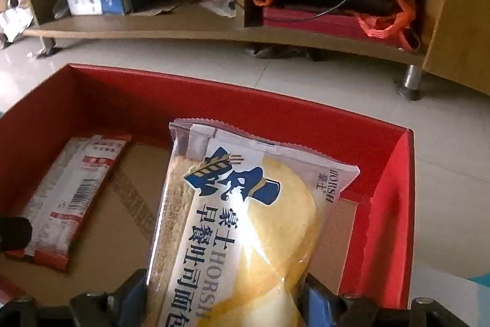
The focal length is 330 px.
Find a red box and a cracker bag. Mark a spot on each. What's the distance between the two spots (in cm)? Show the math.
Red box: at (4, 165), depth ≈ 22.2 cm
Cracker bag: at (244, 203), depth ≈ 13.2 cm
Gap across the image ≈ 18.4 cm
Depth gap = 22.2 - 13.2 = 9.0 cm
Distance = √(gap across the image² + depth gap²) = √(18.4² + 9.0²) = 20.5 cm
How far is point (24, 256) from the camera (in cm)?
20.1
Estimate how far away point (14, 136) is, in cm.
22.6
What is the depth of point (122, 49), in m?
0.89
